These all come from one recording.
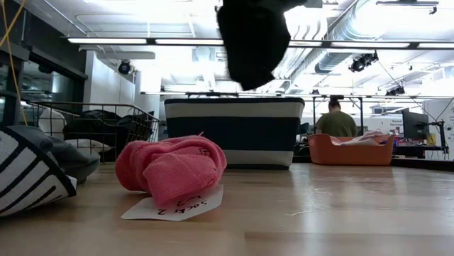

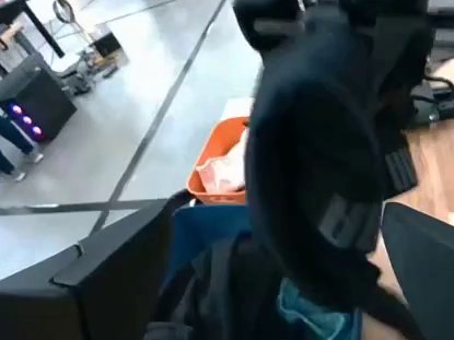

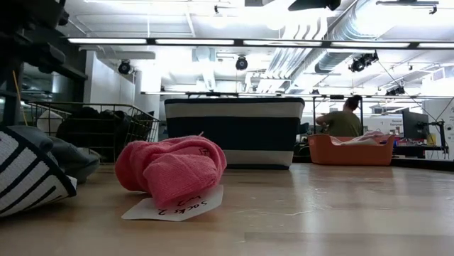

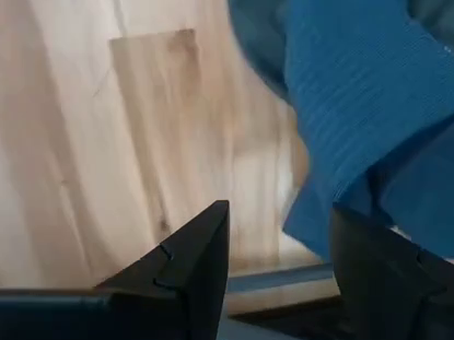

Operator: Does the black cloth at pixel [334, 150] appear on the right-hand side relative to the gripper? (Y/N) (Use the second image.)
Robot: Y.
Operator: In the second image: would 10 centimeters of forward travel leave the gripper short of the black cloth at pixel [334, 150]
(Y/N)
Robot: N.
